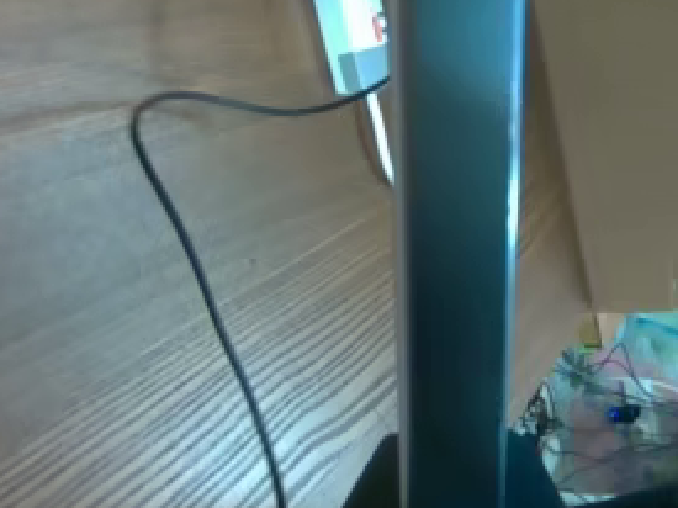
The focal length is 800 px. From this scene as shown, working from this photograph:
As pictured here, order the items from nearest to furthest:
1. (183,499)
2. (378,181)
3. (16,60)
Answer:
(16,60)
(183,499)
(378,181)

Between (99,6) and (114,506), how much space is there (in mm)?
261

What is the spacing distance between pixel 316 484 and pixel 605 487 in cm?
203.7

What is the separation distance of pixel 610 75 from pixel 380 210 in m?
0.398

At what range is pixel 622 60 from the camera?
0.855 meters

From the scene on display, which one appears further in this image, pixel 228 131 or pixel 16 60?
pixel 228 131

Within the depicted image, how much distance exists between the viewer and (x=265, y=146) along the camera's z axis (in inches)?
20.98

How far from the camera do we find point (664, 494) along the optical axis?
177.7 centimetres

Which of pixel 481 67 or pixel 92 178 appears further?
pixel 92 178

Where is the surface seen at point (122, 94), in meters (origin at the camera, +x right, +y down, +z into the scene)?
(-0.115, -0.087, 0.447)

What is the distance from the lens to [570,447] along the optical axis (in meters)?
2.478

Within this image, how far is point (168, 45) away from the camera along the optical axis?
473mm

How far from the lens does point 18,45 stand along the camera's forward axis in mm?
402

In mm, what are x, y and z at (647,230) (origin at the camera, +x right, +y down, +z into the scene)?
(372, -27, 926)

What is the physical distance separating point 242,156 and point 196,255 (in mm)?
73

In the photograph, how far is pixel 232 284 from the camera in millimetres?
507

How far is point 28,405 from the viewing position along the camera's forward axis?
0.402 metres

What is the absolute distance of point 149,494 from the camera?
17.90 inches

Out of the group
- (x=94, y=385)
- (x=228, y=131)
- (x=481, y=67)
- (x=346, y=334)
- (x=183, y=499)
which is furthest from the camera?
(x=346, y=334)

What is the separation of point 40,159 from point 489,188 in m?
0.385

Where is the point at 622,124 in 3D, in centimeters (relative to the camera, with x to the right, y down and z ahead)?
(32.9, -15.0, 88.6)

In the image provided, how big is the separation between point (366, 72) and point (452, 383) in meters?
0.543
